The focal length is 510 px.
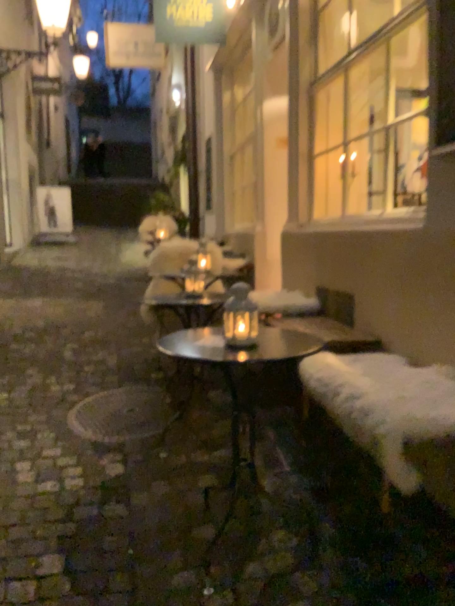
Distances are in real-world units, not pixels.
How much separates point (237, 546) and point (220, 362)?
71 centimetres

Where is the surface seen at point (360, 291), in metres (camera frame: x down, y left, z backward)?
(-0.03, -0.69, -2.62)

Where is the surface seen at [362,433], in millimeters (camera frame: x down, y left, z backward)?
(479, -476, -1771)

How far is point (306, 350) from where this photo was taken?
157 cm

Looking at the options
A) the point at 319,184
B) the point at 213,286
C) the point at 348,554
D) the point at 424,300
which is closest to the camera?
the point at 348,554

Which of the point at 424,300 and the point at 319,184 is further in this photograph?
the point at 319,184

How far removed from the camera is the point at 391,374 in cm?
186

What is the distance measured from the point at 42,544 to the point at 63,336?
94.5 inches

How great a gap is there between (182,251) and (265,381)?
3.60ft

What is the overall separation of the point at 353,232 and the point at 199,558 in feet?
5.65

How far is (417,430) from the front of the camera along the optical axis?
1.49m

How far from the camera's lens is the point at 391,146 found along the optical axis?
2.57m

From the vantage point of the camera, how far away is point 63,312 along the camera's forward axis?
15.1 ft

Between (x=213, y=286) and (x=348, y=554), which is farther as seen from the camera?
(x=213, y=286)

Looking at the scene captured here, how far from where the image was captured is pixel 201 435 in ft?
8.48

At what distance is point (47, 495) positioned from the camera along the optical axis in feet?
6.84

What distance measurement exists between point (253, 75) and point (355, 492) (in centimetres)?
417

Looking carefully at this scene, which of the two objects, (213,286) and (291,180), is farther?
(291,180)

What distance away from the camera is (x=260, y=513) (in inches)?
76.0

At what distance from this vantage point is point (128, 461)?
2.35m

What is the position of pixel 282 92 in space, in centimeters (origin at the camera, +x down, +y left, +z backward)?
(-176, -48, -436)

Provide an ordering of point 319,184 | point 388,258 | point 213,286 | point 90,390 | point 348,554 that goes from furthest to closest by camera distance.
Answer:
point 319,184
point 90,390
point 213,286
point 388,258
point 348,554

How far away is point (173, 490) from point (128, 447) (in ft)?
1.44
